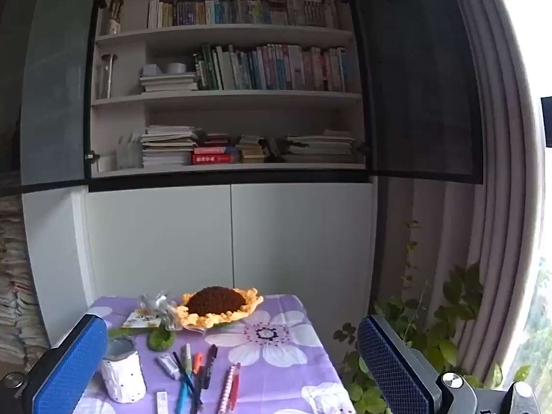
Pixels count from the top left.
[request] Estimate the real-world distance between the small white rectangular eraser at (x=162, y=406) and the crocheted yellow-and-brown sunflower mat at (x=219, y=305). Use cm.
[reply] roughly 27.1 cm
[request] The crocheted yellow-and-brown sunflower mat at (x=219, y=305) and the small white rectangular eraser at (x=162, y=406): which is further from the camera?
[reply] The crocheted yellow-and-brown sunflower mat, it's more distant.
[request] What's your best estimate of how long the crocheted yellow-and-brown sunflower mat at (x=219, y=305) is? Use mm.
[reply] I'd guess 198 mm.
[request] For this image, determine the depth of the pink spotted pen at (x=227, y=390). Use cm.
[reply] That's 43.8 cm.
